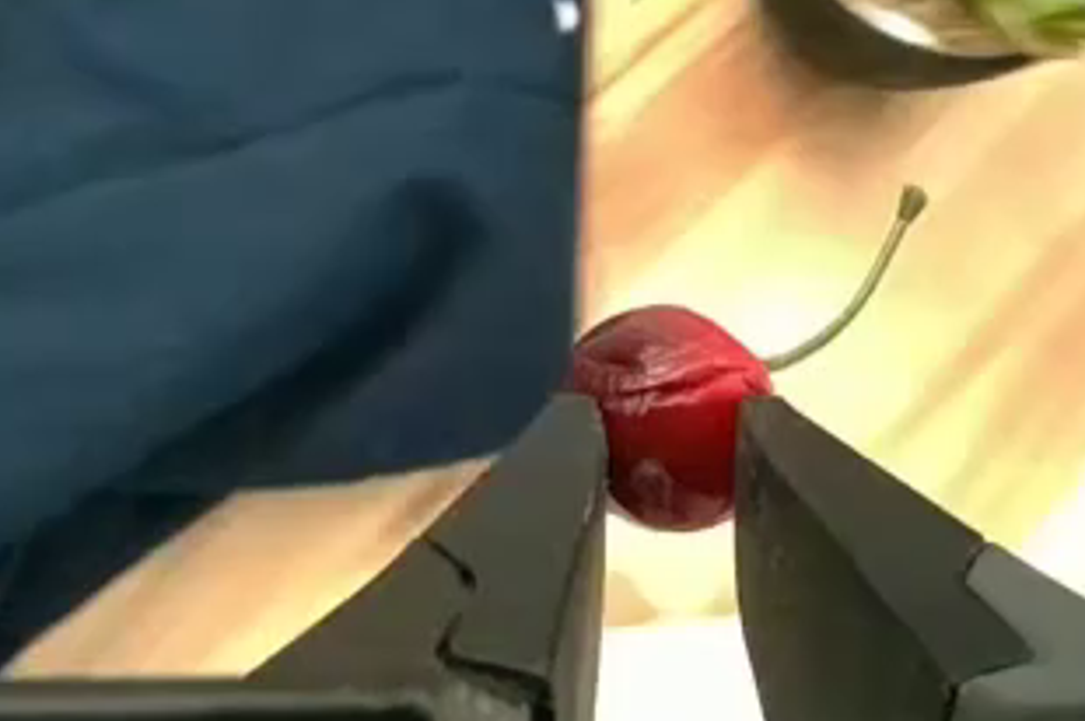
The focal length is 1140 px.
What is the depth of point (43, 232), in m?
0.267
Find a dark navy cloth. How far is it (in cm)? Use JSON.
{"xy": [85, 145], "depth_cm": 27.7}
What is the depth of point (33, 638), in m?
0.263
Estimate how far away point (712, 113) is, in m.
0.325
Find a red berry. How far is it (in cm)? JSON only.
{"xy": [673, 362], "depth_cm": 11.0}
